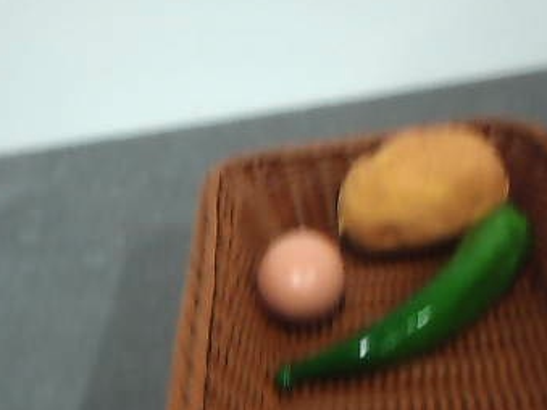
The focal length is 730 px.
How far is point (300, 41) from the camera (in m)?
0.680
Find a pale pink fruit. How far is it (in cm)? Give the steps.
Position in the image: (300, 276)
Edges: (255, 276), (344, 276)
Span in pixels = 344 - 255 = 89 px
True span: about 4.3 cm
Depth = focal length * true span / span in pixels = 730 * 4.3 / 89 = 35.3 cm
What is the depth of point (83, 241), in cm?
52.5
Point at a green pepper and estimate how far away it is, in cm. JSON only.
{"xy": [426, 309], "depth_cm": 32.5}
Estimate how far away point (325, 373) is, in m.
0.317
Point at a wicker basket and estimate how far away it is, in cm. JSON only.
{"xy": [475, 386], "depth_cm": 31.5}
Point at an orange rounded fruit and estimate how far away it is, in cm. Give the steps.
Position in the image: (421, 186)
Edges: (339, 199), (507, 175)
Span in pixels = sqrt((507 - 339)^2 + (199 - 175)^2) = 170 px
True span: about 8.9 cm
Depth = focal length * true span / span in pixels = 730 * 8.9 / 170 = 38.2 cm
